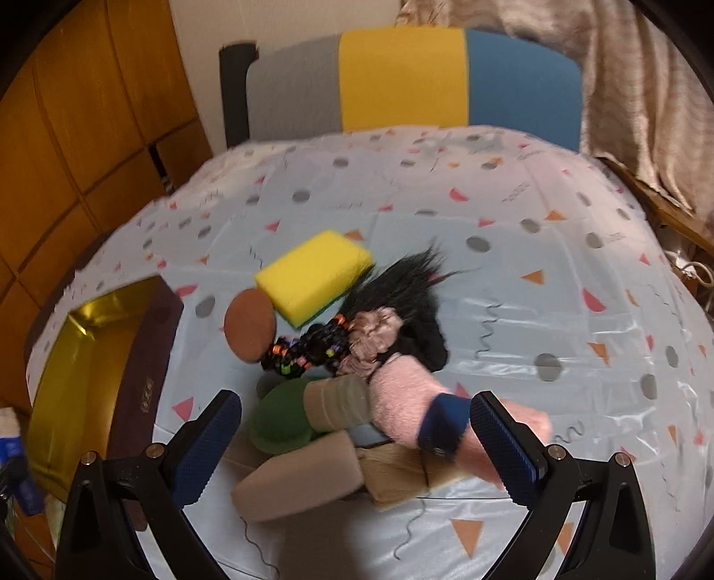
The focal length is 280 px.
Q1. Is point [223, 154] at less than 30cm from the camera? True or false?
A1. False.

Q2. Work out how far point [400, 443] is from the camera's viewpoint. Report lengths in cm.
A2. It's roughly 15.3cm from the lens.

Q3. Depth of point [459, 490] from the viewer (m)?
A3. About 0.154m.

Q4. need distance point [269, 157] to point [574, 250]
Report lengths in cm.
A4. About 64.9cm.

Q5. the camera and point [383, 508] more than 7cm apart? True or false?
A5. True.

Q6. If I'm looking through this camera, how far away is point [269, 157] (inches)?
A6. Looks like 22.4in.

